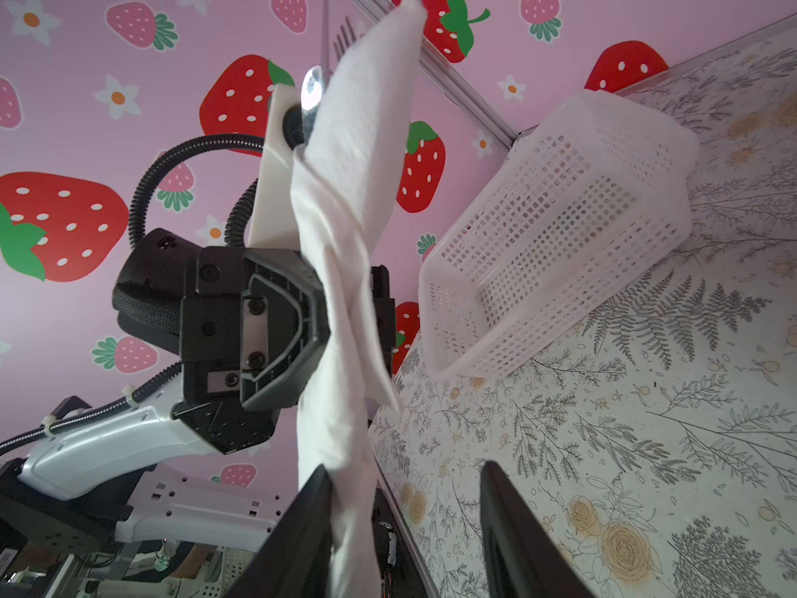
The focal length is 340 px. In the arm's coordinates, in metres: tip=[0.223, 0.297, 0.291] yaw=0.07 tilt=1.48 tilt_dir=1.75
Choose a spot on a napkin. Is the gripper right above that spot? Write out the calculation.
Napkin: pixel (345, 177)
Where the gripper would land: (404, 483)
Offset right in the picture: about 0.040 m (measured parallel to the ground, though from here the point appears left of the landing spot)
Offset up in the picture: about 0.047 m
Picture right, in the arm's axes = (cos(yaw), sin(yaw)) = (cos(0.07), sin(0.07)) = (0.998, 0.070)
Picture up, in the arm's axes = (-sin(yaw), cos(yaw)) = (-0.070, 0.998)
Move = offset right * picture right + offset up * picture up = 0.040 * (0.998, 0.070) + 0.047 * (-0.070, 0.998) = (0.037, 0.050) m
Goal = tip + move = (0.223, 0.297) + (0.037, 0.050) = (0.260, 0.347) m
Length of the move = sqrt(0.037^2 + 0.050^2) = 0.062 m
Lined up (within 0.02 m)? 0.062 >= 0.02, so no
